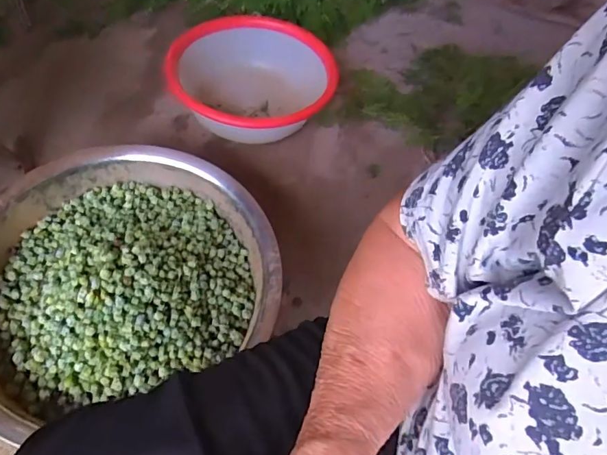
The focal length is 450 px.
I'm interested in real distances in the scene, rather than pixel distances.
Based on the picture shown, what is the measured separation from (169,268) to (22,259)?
9.42 inches

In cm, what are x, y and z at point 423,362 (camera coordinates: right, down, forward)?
(7.0, 7.9, 28.7)

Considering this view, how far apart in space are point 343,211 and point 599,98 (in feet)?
2.439

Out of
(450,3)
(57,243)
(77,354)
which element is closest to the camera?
(77,354)

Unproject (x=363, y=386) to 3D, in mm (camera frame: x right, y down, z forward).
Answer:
(32, 87, 265)

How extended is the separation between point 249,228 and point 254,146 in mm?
300

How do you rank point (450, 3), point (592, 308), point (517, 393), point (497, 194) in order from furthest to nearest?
point (450, 3) > point (497, 194) > point (517, 393) > point (592, 308)

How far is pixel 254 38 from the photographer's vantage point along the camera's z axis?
3.313 feet

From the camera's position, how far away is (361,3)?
1.207 metres

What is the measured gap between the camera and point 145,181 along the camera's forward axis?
76.1 cm

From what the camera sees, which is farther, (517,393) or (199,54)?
(199,54)

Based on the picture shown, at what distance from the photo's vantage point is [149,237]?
669 mm

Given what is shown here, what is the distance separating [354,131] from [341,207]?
19.8 centimetres

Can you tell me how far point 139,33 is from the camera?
1.062 metres

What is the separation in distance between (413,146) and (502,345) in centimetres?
83.0

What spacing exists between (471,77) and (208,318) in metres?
0.848

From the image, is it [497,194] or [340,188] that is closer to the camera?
[497,194]

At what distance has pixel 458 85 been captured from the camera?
1092 mm

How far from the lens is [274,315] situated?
2.093ft

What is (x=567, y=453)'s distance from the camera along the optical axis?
0.198 m

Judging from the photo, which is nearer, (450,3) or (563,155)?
(563,155)

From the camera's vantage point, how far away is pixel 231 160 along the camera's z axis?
0.936 meters

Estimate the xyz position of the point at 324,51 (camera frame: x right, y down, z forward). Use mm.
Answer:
(47, -404, 1008)
